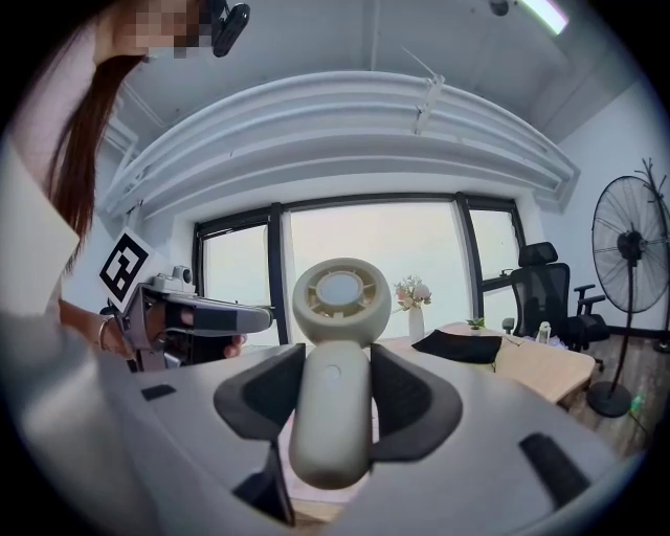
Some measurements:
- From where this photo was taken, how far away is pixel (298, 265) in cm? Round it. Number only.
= 129
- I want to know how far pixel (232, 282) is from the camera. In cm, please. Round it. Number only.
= 128
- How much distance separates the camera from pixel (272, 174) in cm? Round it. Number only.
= 101
